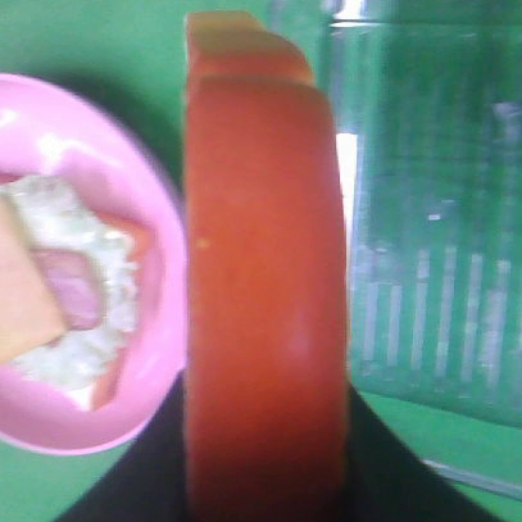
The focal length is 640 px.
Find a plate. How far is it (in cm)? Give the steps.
Pixel: (10, 123)
Edge pixels: (30, 77), (30, 449)
Size in pixels = 449 - 77 = 372 px
True size ≈ 20.1 cm
Distance from the camera = focal length · true size / size in pixels = 640 · 20.1 / 372 = 34.6 cm
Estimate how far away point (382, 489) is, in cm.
7.6
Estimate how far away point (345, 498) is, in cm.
7.7
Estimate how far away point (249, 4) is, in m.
0.302
